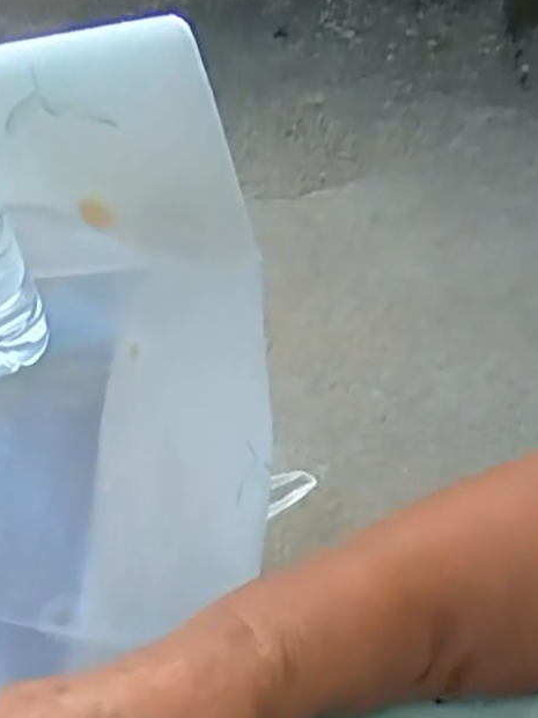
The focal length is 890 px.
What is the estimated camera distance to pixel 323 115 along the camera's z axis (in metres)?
1.320

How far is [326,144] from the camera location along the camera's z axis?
1.283 metres

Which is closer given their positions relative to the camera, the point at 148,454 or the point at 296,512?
the point at 148,454

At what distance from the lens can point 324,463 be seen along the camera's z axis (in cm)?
98.1

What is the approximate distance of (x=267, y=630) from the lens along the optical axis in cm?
27.3

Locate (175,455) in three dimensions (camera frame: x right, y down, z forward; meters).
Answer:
(-0.039, 0.040, 0.366)

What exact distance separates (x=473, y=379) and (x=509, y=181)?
35.0cm

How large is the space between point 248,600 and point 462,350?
2.664ft

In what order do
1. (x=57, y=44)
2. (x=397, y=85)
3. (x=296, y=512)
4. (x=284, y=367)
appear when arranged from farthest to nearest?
(x=397, y=85)
(x=284, y=367)
(x=296, y=512)
(x=57, y=44)

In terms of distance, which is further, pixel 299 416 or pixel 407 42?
pixel 407 42

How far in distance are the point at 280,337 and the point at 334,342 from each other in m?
0.065

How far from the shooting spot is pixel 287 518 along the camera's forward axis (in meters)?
0.917

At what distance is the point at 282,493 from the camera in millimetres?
896

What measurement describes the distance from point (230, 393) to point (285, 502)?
541 millimetres

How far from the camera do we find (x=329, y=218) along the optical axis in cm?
118.1

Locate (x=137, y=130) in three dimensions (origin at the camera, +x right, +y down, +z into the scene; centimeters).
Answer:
(-5.1, -8.8, 34.4)

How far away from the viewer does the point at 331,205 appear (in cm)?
120.7

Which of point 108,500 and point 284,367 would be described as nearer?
point 108,500

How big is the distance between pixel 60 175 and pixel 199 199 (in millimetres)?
59

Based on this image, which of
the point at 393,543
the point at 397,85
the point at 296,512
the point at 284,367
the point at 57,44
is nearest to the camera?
the point at 393,543

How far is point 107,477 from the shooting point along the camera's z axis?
364 mm

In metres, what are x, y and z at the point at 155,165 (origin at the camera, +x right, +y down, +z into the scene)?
(-0.045, -0.076, 0.349)

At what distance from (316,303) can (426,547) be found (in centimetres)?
77.5
